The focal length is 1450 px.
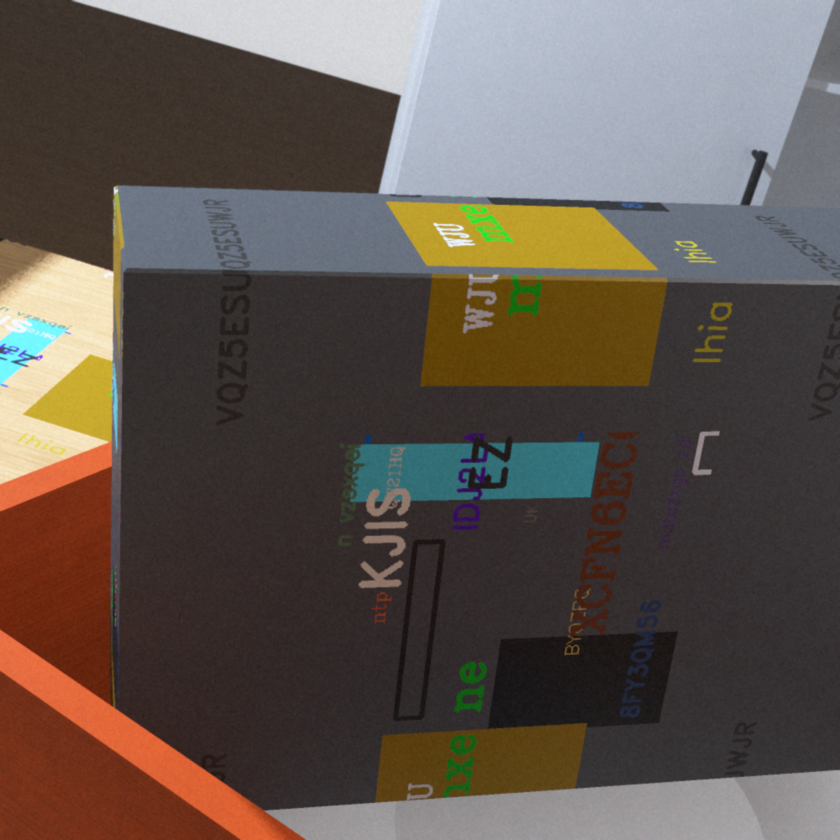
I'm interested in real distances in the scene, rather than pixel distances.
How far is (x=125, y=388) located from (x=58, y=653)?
164 mm

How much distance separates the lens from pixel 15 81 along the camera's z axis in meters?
3.998

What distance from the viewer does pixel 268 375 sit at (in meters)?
0.334

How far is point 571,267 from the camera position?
346mm

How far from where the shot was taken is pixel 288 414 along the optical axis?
13.38 inches

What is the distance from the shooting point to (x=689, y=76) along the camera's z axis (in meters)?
1.614

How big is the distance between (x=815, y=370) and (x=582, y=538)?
7.3cm

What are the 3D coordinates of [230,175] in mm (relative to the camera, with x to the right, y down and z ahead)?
(-485, -625, 3719)

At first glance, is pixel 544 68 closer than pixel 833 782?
No

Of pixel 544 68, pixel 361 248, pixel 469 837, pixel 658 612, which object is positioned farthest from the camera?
pixel 544 68

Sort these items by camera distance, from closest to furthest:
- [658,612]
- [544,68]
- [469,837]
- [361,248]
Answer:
1. [361,248]
2. [658,612]
3. [469,837]
4. [544,68]

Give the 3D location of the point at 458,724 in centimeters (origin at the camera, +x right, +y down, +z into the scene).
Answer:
(1.0, 8.2, 39.2)

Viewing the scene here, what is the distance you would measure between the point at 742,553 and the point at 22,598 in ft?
0.690

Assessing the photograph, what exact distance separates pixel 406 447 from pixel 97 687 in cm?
19.4

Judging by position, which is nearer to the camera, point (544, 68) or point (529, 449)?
point (529, 449)

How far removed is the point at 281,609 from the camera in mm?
363

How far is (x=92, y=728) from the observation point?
337 mm

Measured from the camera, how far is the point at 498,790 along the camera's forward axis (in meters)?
0.405

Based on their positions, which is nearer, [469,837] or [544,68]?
[469,837]

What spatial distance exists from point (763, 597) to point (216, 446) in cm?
15.8

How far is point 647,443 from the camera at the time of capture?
365mm

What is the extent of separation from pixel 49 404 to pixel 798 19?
1.142 m

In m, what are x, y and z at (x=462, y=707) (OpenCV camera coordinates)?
(0.011, 0.077, 0.390)
